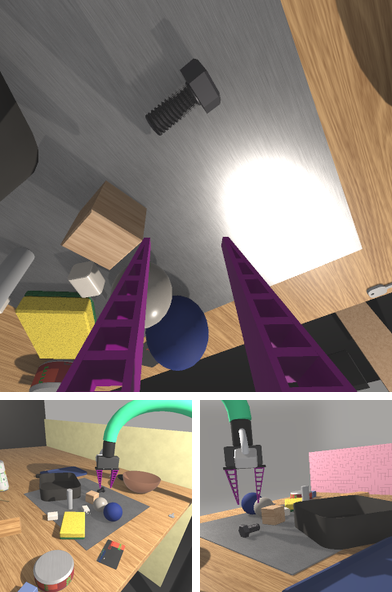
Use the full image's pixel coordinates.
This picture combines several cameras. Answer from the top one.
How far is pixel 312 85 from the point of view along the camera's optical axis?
146 mm

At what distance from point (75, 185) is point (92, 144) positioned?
1.53 inches

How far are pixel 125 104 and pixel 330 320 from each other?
105.19 inches

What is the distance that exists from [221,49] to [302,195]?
0.130 meters

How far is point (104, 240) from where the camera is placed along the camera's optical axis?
139mm

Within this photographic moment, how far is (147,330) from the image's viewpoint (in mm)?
210

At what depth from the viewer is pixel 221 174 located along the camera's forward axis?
170mm

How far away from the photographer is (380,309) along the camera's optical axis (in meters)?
2.112

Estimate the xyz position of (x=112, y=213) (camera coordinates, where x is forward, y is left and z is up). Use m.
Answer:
(0.139, 0.057, -0.012)

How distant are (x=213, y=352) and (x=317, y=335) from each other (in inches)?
99.74

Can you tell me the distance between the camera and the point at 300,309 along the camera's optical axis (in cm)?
29.4

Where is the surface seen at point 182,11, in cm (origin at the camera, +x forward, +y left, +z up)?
(11.4, 0.8, 9.9)

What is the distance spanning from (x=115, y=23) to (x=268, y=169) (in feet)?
0.454

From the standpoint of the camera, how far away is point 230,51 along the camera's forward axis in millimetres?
127

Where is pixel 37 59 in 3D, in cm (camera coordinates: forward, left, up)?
(11.3, 9.2, 7.9)

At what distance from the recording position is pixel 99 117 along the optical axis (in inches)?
5.32

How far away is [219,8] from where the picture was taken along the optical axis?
11.6 cm
